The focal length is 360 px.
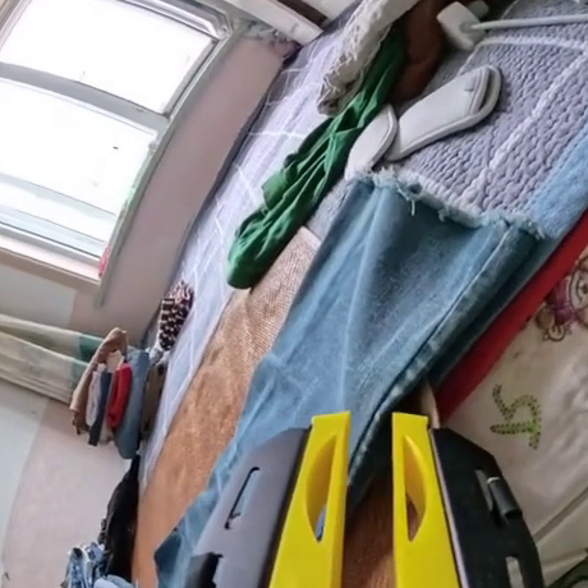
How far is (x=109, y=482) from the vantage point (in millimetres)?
2841

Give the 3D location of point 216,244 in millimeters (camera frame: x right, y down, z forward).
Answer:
(-406, -267, 1952)

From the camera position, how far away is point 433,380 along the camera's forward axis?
32.4 centimetres

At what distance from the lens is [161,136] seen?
10.380 feet

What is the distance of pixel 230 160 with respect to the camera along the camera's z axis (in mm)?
3293

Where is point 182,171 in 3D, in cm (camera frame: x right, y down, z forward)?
(-101.6, -112.6, 326.2)

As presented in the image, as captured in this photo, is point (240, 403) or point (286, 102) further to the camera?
point (286, 102)

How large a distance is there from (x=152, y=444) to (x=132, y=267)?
226.2 cm

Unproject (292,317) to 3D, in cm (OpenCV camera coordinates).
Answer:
(-0.3, 3.8, 60.9)

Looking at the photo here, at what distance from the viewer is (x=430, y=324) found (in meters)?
0.345

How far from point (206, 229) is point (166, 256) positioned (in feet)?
3.330

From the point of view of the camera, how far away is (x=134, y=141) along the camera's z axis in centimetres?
342.7

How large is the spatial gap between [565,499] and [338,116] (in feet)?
3.032

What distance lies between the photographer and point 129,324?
354.9 cm

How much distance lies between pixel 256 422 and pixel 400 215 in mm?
390

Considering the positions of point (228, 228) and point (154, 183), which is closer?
point (228, 228)

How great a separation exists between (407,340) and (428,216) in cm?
17.3

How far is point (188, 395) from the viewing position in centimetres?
121.6

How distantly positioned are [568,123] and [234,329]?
2.821 ft

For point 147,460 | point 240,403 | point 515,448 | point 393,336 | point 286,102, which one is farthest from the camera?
point 286,102

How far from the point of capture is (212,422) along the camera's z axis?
878mm

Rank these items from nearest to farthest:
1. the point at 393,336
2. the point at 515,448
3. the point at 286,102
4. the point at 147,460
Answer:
the point at 515,448 → the point at 393,336 → the point at 147,460 → the point at 286,102

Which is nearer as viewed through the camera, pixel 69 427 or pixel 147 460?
pixel 147 460
